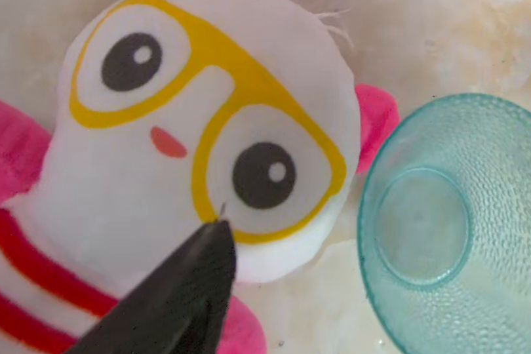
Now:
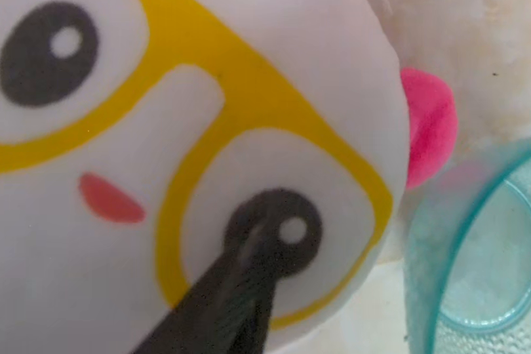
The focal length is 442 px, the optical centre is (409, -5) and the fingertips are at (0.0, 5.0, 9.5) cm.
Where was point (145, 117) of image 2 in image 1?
[188, 96]
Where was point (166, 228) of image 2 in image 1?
[198, 161]
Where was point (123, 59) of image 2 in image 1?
[176, 63]
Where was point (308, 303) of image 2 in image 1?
[286, 226]
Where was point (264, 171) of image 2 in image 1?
[258, 130]
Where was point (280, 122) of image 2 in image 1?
[269, 101]
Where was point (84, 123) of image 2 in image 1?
[153, 99]
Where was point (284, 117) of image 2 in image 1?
[271, 98]
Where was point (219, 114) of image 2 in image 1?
[231, 94]
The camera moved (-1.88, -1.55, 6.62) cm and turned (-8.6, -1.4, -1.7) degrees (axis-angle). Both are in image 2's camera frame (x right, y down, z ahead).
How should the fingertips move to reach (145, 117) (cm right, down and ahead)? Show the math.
Match in image 1: (188, 96)
Lens distortion: small
Without the rotation = (188, 96) rotated by (8.6, 1.4, 1.7) degrees = (204, 21)
Disparity in y = 21 - 117 = -96 px
Pixels from centre = 21 - (-5) = 26 px
Depth = (focal length × move down - pixels from centre × move ahead) / disparity = (442 × (-1.55) - 26 × 6.62) / (-96) = (-685.1 - 172.12) / (-96) = -857.22 / (-96) = 8.9 cm
Right of the camera ≈ -5.4 cm
Down from the camera ≈ 2.3 cm
From the fingertips = (right, down, depth) - fingertips = (-5.4, 2.3, 8.9) - (0.0, 5.0, 9.5) = (-5.4, -2.7, -0.6) cm
If I closed now, would that point be between the fingertips? no
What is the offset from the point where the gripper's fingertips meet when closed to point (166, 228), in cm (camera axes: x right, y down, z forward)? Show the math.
Match in image 1: (198, 161)
Lens distortion: small
Without the rotation = (198, 161) rotated by (8.6, 1.4, 1.7) degrees = (216, 82)
Disparity in y = 82 - 228 = -146 px
Pixels from centre = 82 - (-5) = 87 px
Depth = (focal length × move down - pixels from centre × move ahead) / disparity = (442 × (-1.55) - 87 × 6.62) / (-146) = (-685.1 - 575.94) / (-146) = -1261.04 / (-146) = 8.6 cm
Right of the camera ≈ -4.8 cm
Down from the camera ≈ 4.3 cm
From the fingertips = (right, down, depth) - fingertips = (-4.8, 4.3, 8.6) - (0.0, 5.0, 9.5) = (-4.8, -0.7, -0.9) cm
If I closed now, would that point be between the fingertips? maybe
